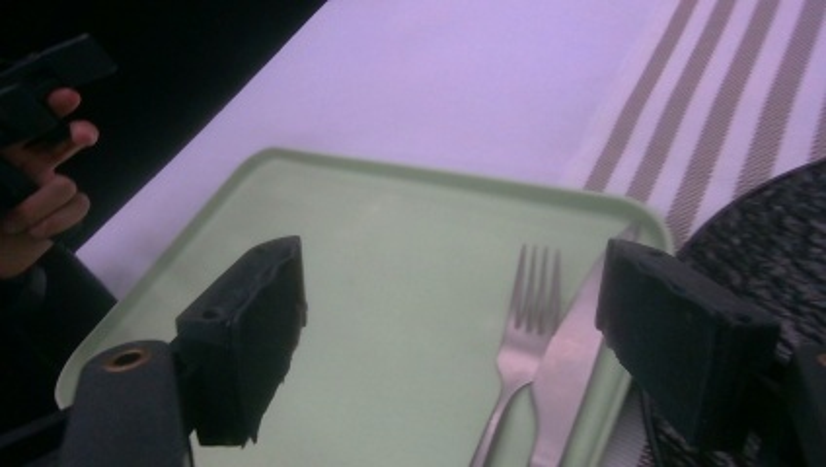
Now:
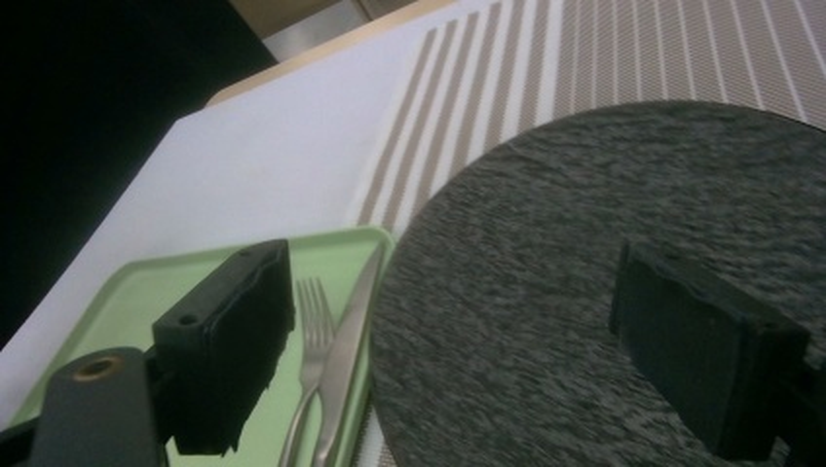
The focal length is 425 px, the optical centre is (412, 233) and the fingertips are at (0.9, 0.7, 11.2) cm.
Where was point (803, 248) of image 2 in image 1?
out of view
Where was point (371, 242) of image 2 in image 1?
[617, 217]
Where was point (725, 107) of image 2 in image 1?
out of view
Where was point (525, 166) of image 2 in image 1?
out of view
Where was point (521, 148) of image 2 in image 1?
out of view
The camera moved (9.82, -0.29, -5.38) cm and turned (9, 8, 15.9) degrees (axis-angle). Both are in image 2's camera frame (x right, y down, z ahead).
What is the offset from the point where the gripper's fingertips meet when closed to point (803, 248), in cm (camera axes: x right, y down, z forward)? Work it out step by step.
Match in image 1: out of view, so can't triangulate
Estimated depth ≈ 14.5 cm
Right of the camera ≈ 13.5 cm
Down from the camera ≈ 0.5 cm
Offset = (right, down, depth) - fingertips = (13.5, 0.5, 14.5) - (0.9, 0.7, 11.2) = (12.6, -0.2, 3.3) cm
Would the fingertips close on that exact spot? no
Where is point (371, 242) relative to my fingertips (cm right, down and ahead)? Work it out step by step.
Match in image 1: (617, 217)
Lens distortion: small
With the camera's turn undone = (617, 217) rotated by (-9, -8, -15.9) degrees = (546, 238)
Disparity in x = 546 - 371 = 175 px
Pixels from centre = 546 - 412 = 134 px
Depth = (focal length · move right - pixels from centre · move ahead) / disparity = (425 · 9.82 - 134 · (-5.38)) / 175 = (4173.5 - (-720.92)) / 175 = 4894.42 / 175 = 28.0 cm
Right of the camera = (x - centre x) · depth / focal length = (371 - 412) · 28.0 / 425 = -2.7 cm
Down from the camera = (y - centre y) · depth / focal length = (242 - 233) · 28.0 / 425 = 0.6 cm
Offset = (right, down, depth) - fingertips = (-2.7, 0.6, 28.0) - (0.9, 0.7, 11.2) = (-3.6, -0.1, 16.8) cm
Would the fingertips close on that exact spot? no
